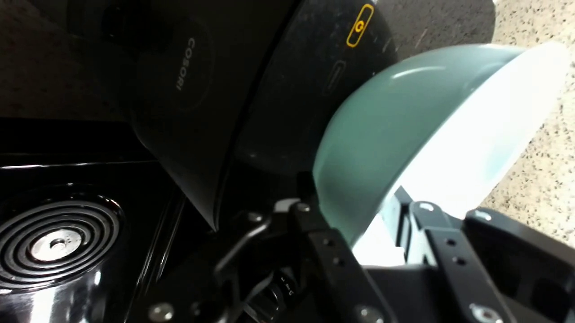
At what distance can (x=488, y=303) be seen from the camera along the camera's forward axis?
0.234ft

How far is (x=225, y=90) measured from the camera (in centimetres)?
18.6

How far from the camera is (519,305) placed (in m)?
0.083

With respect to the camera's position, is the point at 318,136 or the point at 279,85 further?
the point at 318,136

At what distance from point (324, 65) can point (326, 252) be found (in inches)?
4.87

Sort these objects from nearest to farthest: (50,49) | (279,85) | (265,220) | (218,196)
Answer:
(265,220) < (279,85) < (218,196) < (50,49)

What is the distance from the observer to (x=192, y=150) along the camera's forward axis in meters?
0.219

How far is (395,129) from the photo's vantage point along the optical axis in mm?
142

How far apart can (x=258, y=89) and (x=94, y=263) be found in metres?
0.455

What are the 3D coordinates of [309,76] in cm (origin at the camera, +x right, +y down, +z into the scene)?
(1.1, -4.8, 18.5)

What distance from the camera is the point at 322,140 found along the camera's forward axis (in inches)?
8.40

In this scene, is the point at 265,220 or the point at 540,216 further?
the point at 540,216

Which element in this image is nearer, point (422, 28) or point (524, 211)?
point (422, 28)

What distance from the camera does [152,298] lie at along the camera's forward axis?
0.269 ft

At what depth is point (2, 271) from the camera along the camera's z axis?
0.395 meters

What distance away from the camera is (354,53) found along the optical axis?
19.7 centimetres

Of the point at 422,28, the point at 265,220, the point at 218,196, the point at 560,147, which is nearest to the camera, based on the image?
the point at 265,220

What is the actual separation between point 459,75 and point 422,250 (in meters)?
0.076

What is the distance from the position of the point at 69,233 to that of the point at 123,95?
244mm

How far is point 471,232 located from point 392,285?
51mm

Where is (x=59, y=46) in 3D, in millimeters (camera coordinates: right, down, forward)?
(-245, -123, 352)

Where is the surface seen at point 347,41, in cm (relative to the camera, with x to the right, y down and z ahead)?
(3.3, -6.9, 18.7)

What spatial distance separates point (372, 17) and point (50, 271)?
0.497 m
